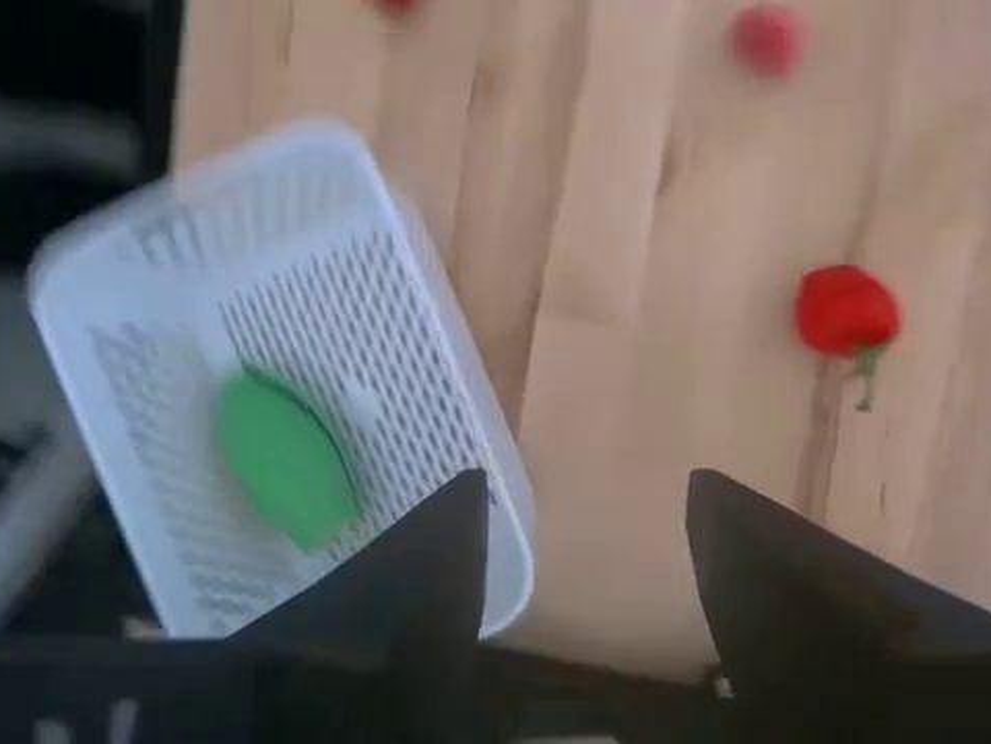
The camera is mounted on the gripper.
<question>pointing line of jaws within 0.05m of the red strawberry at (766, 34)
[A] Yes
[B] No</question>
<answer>B</answer>
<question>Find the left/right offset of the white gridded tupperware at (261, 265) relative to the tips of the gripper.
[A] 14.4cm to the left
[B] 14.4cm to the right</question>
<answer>A</answer>
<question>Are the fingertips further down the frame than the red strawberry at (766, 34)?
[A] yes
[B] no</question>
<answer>A</answer>
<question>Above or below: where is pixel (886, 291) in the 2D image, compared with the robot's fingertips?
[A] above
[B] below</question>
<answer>A</answer>
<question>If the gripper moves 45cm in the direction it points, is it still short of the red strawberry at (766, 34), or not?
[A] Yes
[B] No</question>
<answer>B</answer>
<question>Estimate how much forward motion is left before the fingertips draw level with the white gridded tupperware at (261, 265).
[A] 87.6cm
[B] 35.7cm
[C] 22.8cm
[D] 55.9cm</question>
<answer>C</answer>
